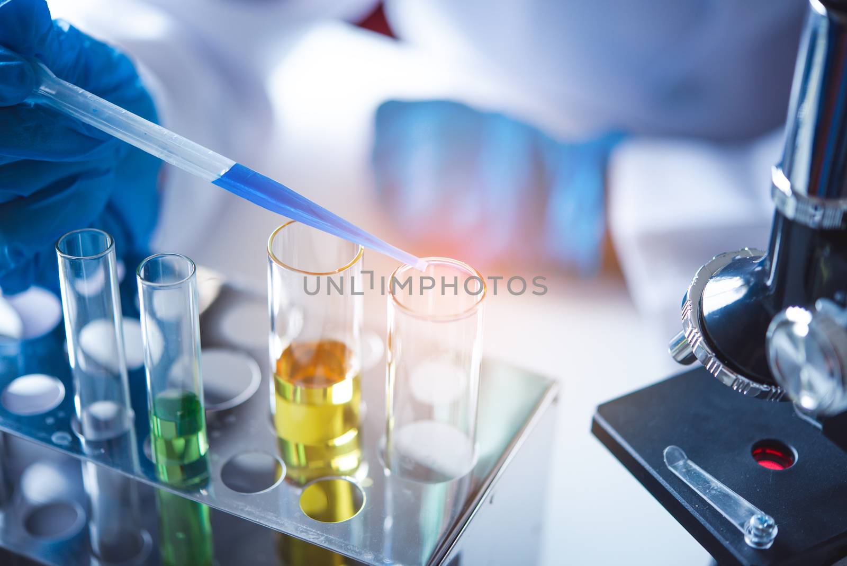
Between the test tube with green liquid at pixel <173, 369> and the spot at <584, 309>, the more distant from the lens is the spot at <584, 309>.
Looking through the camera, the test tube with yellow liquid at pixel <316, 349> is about 0.372 meters away.
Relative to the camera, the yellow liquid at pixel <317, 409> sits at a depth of 0.361 meters.
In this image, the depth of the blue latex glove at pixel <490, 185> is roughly 0.544 meters.
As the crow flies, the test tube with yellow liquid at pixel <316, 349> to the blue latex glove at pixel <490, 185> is 0.190 meters.
